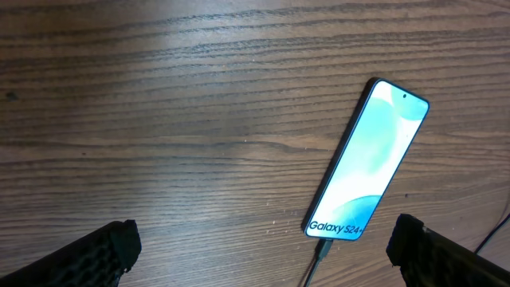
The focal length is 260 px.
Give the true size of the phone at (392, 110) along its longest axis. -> I'd say 156 mm.
